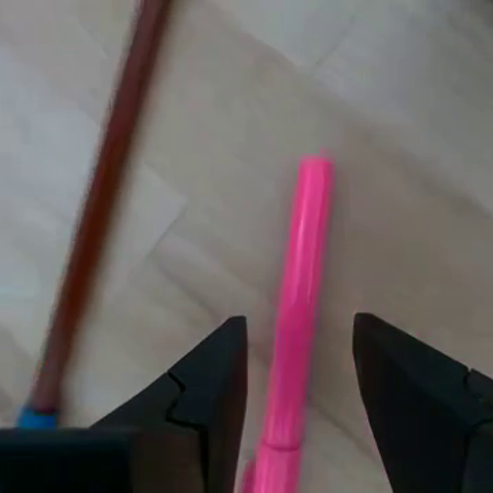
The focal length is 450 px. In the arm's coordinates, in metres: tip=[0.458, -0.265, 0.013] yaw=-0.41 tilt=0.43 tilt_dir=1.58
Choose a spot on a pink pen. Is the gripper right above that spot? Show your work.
Pink pen: pixel (293, 286)
Where the gripper would land: (303, 321)
Error right in the image ~ -0.003 m
Error up in the image ~ 0.010 m
Image right, in the arm's axes = (cos(yaw), sin(yaw)) = (cos(-0.41), sin(-0.41)) = (0.917, -0.399)
Image up, in the arm's axes = (-sin(yaw), cos(yaw)) = (0.399, 0.917)
Move = error right * image right + error up * image up = -0.003 * (0.917, -0.399) + 0.010 * (0.399, 0.917) = (0.001, 0.010) m
Goal = tip + move = (0.458, -0.265) + (0.001, 0.010) = (0.459, -0.255) m
Distance to move = sqrt(0.001**2 + 0.010**2) = 0.010 m
Lined up (within 0.02 m)? 0.010 < 0.02, so yes
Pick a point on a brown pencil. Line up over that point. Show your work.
Brown pencil: pixel (96, 218)
Where the gripper would land: (303, 321)
Error right in the image ~ -0.067 m
Error up in the image ~ 0.031 m
Image right, in the arm's axes = (cos(yaw), sin(yaw)) = (cos(-0.41), sin(-0.41)) = (0.917, -0.399)
Image up, in the arm's axes = (-sin(yaw), cos(yaw)) = (0.399, 0.917)
Move = error right * image right + error up * image up = -0.067 * (0.917, -0.399) + 0.031 * (0.399, 0.917) = (-0.049, 0.055) m
Goal = tip + move = (0.458, -0.265) + (-0.049, 0.055) = (0.409, -0.210) m
Distance to move = sqrt((-0.049)**2 + 0.055**2) = 0.074 m
Lined up already (within 0.02 m)? 0.074 >= 0.02, so no
